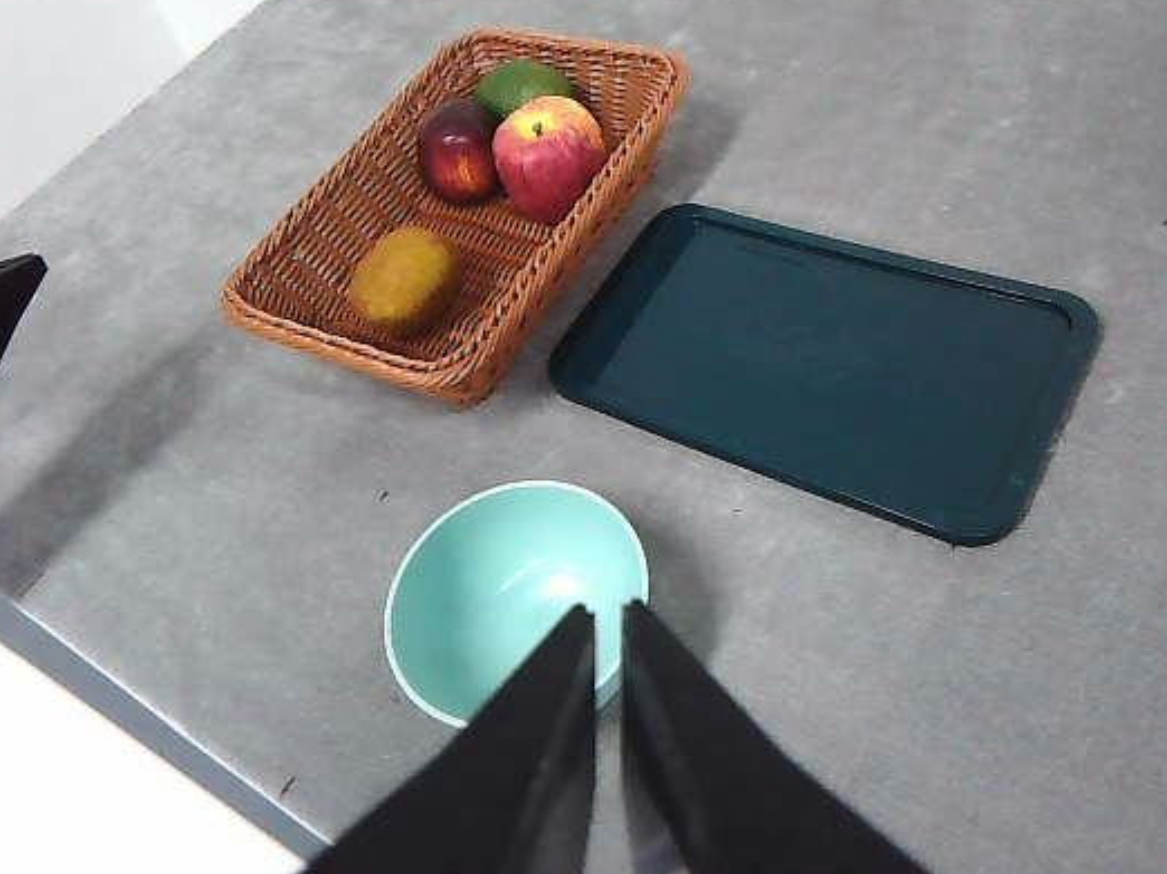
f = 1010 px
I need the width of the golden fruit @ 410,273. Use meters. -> Just about 0.070 meters.
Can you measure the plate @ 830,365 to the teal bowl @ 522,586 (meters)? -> I'd say 0.205 meters.
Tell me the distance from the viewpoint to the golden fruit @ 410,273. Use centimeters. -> Its depth is about 60.8 centimeters.
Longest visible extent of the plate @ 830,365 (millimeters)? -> 271 millimeters.
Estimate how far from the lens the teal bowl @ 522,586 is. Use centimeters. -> Approximately 48.6 centimeters.
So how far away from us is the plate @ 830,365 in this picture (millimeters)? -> I'd say 546 millimeters.
